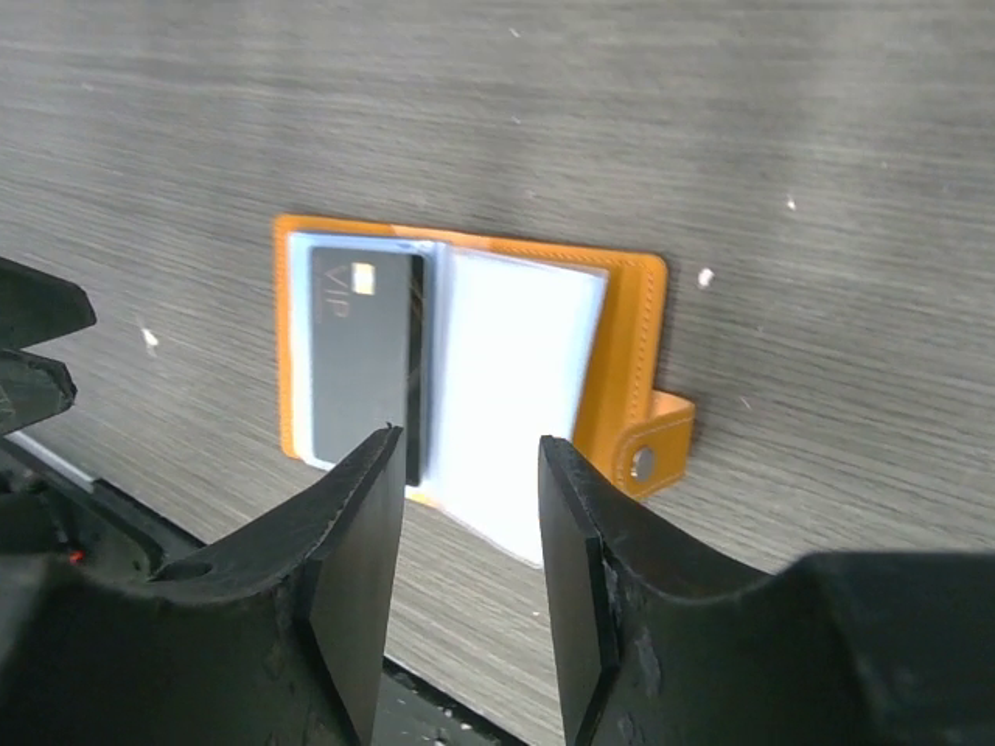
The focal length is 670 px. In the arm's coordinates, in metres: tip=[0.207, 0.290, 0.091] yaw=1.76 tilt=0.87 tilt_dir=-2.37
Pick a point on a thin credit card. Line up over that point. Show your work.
Thin credit card: at (366, 338)
Going straight down, the gripper lands at: (591, 396)
Gap right in the picture ~ -0.091 m
Gap up in the picture ~ 0.011 m
Picture right, in the arm's axes = (cos(yaw), sin(yaw)) = (cos(1.76), sin(1.76)) = (-0.188, 0.982)
Picture up, in the arm's axes = (-sin(yaw), cos(yaw)) = (-0.982, -0.188)
Move = gap right * picture right + gap up * picture up = -0.091 * (-0.188, 0.982) + 0.011 * (-0.982, -0.188) = (0.006, -0.091) m
New position = tip + move = (0.207, 0.290) + (0.006, -0.091) = (0.213, 0.199) m
Length of the move = sqrt(0.006**2 + (-0.091)**2) = 0.091 m
Lined up to begin with (within 0.02 m)? 0.091 >= 0.02, so no
